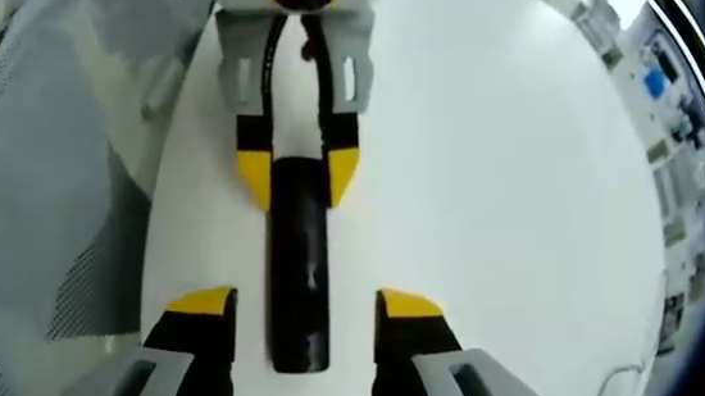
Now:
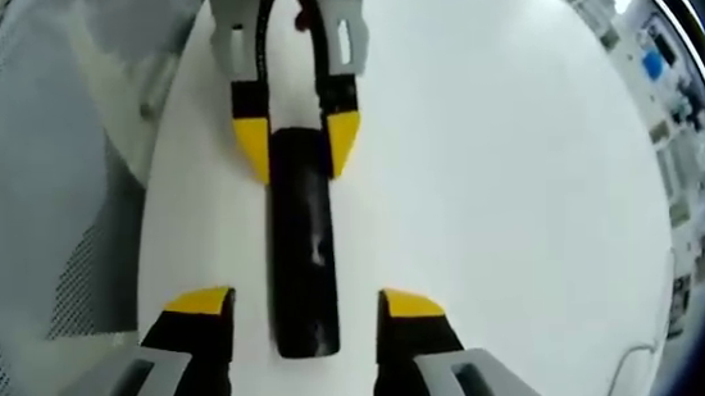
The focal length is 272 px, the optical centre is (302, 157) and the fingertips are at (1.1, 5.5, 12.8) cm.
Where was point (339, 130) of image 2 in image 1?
[339, 163]
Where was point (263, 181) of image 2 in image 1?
[264, 208]
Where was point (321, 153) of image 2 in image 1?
[319, 182]
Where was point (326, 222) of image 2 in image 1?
[322, 249]
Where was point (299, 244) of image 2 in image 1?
[295, 270]
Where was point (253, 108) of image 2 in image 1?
[257, 141]
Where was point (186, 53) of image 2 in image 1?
[192, 70]
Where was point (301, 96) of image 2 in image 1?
[304, 125]
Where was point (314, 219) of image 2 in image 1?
[311, 248]
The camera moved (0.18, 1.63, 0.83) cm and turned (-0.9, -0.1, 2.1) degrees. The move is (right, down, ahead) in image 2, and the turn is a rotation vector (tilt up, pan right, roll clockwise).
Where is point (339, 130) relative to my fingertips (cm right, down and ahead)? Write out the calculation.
Match in image 1: (339, 163)
Lens distortion: small
With the camera's turn undone = (339, 163) rotated by (0.9, 0.1, -2.1) degrees = (340, 157)
Parallax in y = 157 - 130 = 27 px
Pixels from centre = 157 - 157 = 0 px
Depth = (focal length × move down - pixels from centre × move ahead) / parallax = (272 × 1.63 - 0 × 0.83) / 27 = (443.36 - 0) / 27 = 443.36 / 27 = 16.4 cm
Right of the camera = (x - centre x) × depth / focal length = (339 - 302) × 16.4 / 272 = 2.2 cm
Down from the camera = (y - centre y) × depth / focal length = (130 - 157) × 16.4 / 272 = -1.6 cm
From the fingertips = (right, down, depth) - fingertips = (2.2, -1.6, 16.4) - (1.1, 5.5, 12.8) = (1.1, -7.1, 3.6) cm
Would the fingertips close on that exact spot? no
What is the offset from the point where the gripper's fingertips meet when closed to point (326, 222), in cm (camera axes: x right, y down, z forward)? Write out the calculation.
Match in image 1: (322, 249)
Lens distortion: too large to triangulate
Depth ≈ 17.3 cm
Right of the camera = (x - centre x) × depth / focal length = (326 - 302) × 17.3 / 272 = 1.5 cm
Down from the camera = (y - centre y) × depth / focal length = (222 - 157) × 17.3 / 272 = 4.1 cm
From the fingertips = (right, down, depth) - fingertips = (1.5, 4.1, 17.3) - (1.1, 5.5, 12.8) = (0.4, -1.4, 4.5) cm
Would the fingertips close on that exact spot? no
